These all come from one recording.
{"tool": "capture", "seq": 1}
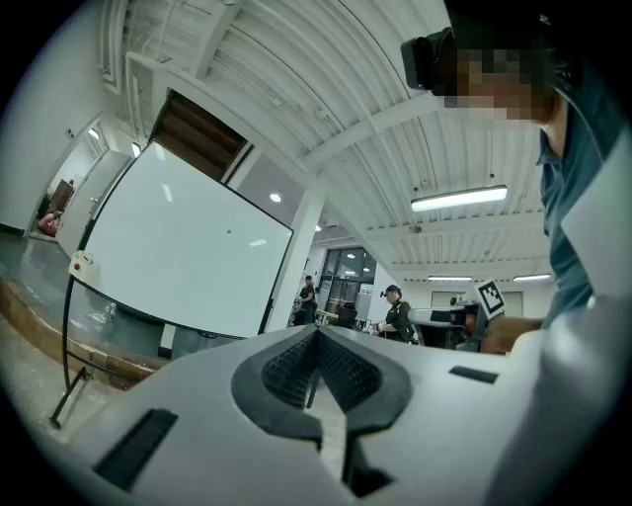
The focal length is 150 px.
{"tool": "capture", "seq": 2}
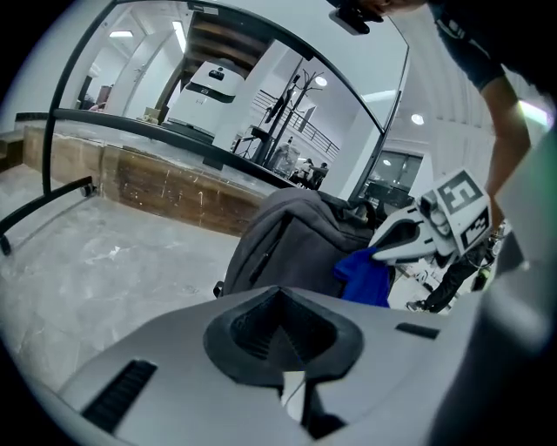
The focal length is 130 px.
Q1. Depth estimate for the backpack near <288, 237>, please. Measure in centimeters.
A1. About 16.8cm.

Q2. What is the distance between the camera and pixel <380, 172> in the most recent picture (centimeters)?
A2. About 463.5cm.

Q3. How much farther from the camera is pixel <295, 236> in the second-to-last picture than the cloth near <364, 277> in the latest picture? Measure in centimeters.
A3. 154.0cm.

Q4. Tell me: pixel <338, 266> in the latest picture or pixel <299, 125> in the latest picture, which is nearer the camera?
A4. Pixel <338, 266> in the latest picture.

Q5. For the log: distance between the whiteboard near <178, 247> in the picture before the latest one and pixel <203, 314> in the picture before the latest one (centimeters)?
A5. About 41.1cm.

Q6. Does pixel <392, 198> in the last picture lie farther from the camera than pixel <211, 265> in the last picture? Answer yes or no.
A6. Yes.

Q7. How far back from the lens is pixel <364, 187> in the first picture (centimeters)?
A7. About 190.6cm.

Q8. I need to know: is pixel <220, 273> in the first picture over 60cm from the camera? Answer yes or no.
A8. Yes.

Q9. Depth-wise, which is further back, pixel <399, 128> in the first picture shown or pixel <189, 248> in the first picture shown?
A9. Pixel <399, 128> in the first picture shown.

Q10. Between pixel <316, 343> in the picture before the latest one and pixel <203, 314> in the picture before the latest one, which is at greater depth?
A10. Pixel <203, 314> in the picture before the latest one.

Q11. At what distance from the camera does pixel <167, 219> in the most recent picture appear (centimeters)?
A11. About 57.2cm.

